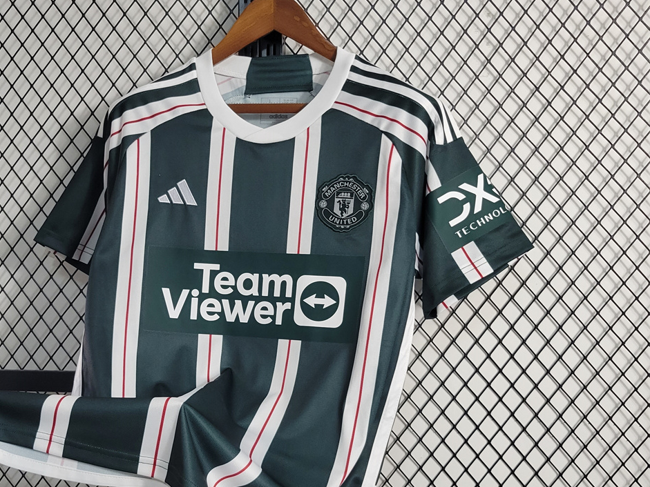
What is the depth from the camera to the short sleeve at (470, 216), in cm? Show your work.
Edge pixels: (432, 138), (432, 317)
Actual size across the view ≈ 23.5 cm
Size in pixels = 317 − 138 = 179 px
Focal length ≈ 750 px
Distance from the camera = focal length × actual size ÷ size in pixels = 750 × 23.5 ÷ 179 = 98.5 cm
